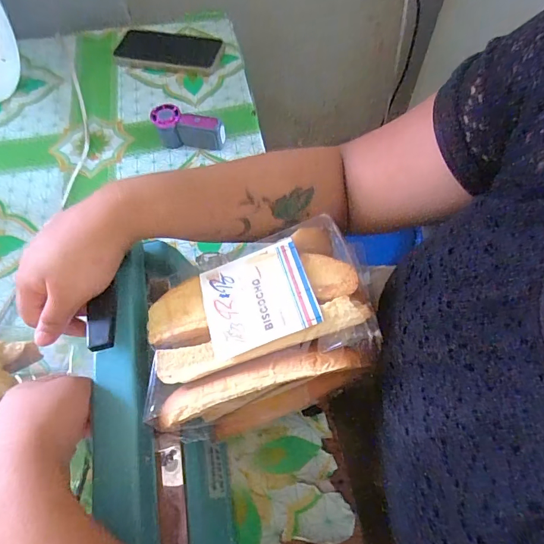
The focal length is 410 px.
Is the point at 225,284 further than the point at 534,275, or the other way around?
the point at 225,284

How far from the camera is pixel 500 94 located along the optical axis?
8.86 inches

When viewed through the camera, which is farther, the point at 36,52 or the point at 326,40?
the point at 326,40

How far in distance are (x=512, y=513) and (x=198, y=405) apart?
17.8 cm

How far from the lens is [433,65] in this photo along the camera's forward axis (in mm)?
1058

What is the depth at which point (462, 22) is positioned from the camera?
969 mm

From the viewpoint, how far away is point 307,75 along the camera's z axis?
1.177 meters

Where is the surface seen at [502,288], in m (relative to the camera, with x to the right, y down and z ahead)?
(0.121, 0.009, 0.210)

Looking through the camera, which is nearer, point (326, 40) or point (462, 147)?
point (462, 147)

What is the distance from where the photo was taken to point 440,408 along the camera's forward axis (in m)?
0.220

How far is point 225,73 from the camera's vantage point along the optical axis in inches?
24.95

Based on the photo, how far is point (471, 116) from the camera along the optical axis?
242 mm

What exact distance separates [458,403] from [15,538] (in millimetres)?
220

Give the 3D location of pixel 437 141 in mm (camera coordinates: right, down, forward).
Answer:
(110, -87, 266)

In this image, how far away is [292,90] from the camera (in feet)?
4.035

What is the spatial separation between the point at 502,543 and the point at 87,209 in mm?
292

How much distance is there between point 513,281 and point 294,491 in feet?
0.849

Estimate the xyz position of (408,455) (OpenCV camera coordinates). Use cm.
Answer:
(8.1, 10.7, 23.9)

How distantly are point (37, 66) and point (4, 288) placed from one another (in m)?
0.398

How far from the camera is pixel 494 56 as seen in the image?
23.5cm

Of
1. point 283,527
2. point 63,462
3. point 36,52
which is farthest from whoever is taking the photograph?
point 36,52

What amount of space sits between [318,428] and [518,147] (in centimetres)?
27.8

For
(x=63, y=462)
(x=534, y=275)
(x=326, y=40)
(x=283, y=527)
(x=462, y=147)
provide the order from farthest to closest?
1. (x=326, y=40)
2. (x=283, y=527)
3. (x=462, y=147)
4. (x=63, y=462)
5. (x=534, y=275)
